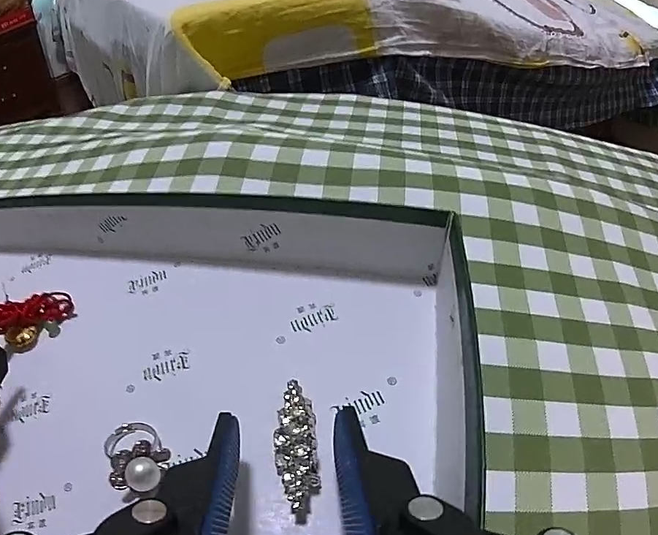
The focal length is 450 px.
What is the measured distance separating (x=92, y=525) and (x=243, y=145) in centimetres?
21.3

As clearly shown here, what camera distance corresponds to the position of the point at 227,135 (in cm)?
26.5

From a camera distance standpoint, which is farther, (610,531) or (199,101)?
(199,101)

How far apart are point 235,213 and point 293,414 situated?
86 millimetres

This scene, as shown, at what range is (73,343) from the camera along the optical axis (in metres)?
0.16

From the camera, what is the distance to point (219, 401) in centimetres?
14.7

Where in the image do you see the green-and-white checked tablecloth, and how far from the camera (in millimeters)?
(626, 362), 160 millimeters

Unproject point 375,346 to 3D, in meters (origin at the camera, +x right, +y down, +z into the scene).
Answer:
(0.018, 0.029, 0.164)

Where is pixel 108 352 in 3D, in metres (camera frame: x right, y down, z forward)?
(-0.087, 0.033, 0.160)

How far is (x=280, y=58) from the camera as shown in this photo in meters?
0.42

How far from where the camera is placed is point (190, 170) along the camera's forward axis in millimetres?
247

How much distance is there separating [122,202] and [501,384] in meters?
0.17

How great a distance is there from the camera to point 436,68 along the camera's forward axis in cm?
52.5

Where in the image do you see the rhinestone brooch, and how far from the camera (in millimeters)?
[296, 452], 131 millimeters

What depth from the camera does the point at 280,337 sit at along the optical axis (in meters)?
0.17

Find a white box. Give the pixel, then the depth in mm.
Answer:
(182,231), 189 mm

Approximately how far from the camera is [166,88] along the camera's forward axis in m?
0.40

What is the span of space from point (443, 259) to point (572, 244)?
0.301ft

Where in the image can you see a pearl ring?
(135,461)

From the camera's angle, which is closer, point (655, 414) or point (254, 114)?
point (655, 414)

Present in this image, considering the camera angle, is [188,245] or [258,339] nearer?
[258,339]
